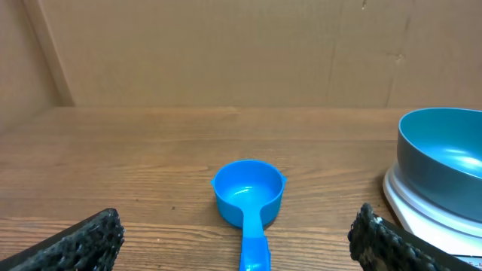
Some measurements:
Question for the scene: gripper goes 8 centimeters ahead in its facing direction — is the scale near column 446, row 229 still beyond it? Answer yes or no. Yes.
Are the gripper fingertips closer than 49 centimeters to the blue scoop near column 248, row 181? Answer yes or no. Yes.
Lining up with the scale — what's the left/right and up/down move for the gripper? Right 22.0 centimeters; down 13.3 centimeters.
